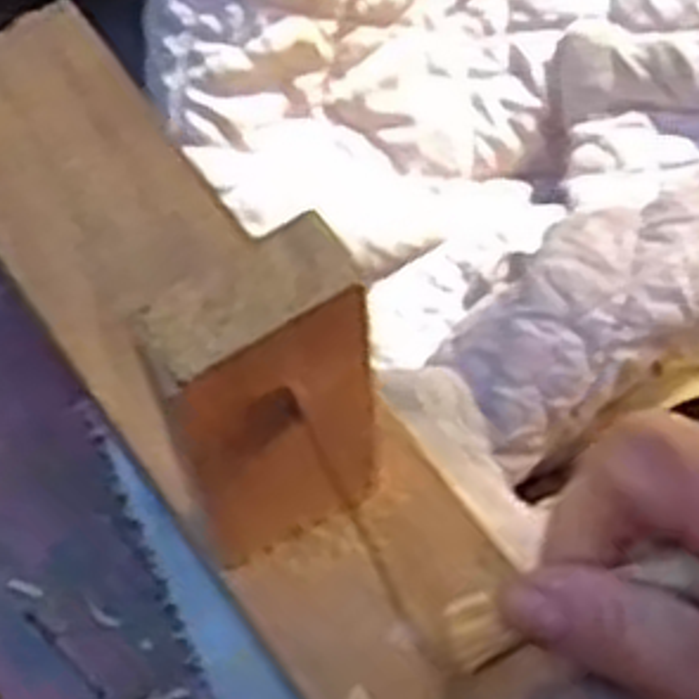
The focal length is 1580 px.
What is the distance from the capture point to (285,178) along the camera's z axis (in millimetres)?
863

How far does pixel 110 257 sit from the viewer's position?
41.5cm

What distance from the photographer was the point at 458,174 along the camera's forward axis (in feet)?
2.962

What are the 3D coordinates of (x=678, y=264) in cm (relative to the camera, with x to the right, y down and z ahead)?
(14.0, -3.6, 70.1)

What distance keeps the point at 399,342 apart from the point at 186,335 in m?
0.537

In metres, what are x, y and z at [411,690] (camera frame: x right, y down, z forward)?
(0.014, 0.078, 0.361)

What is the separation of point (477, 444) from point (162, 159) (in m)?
0.115

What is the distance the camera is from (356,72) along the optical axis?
2.932ft

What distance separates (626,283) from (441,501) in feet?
1.104

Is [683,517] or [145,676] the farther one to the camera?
[145,676]

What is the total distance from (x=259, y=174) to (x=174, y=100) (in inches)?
2.36

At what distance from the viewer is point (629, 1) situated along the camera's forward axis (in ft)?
2.981

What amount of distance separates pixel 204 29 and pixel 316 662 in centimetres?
54.2

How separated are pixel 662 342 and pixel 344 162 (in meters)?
0.248

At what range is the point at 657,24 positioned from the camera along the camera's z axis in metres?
0.905

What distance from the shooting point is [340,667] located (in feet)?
1.201

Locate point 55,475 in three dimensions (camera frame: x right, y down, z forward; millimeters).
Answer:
(-77, 33, 409)

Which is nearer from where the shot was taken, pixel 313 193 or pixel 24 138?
pixel 24 138

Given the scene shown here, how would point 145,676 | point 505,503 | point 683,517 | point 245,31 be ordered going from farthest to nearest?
point 245,31
point 505,503
point 145,676
point 683,517

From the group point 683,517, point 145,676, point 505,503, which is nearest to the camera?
point 683,517

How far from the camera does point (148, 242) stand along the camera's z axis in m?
0.415

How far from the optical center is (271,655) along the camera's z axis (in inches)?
14.70

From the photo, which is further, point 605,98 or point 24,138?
point 605,98
